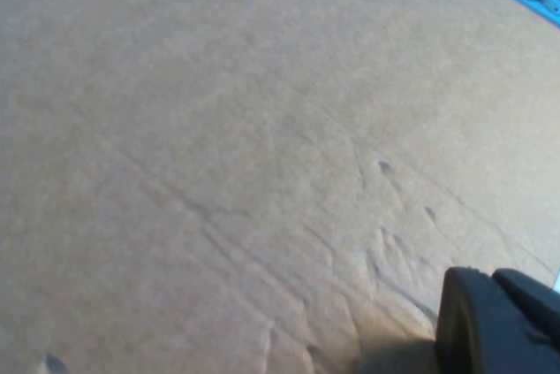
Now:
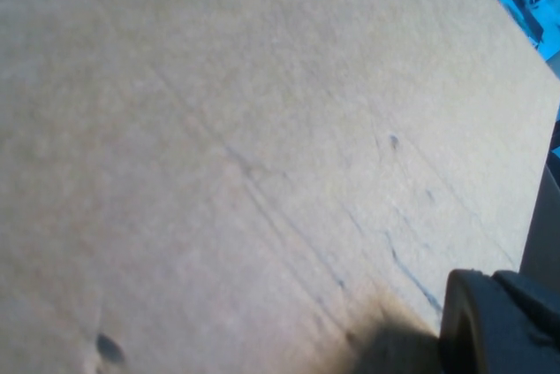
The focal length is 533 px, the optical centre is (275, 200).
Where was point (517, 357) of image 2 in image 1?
on the gripper
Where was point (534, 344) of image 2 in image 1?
on the gripper
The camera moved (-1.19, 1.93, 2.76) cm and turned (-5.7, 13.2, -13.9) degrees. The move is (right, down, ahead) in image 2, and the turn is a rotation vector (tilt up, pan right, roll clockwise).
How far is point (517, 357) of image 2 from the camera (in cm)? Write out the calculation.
Match in image 1: it moves with the camera, so can't triangulate
Depth ~ 8.2 cm
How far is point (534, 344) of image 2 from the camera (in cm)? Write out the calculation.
Match in image 1: it moves with the camera, so can't triangulate
Depth ~ 8.7 cm
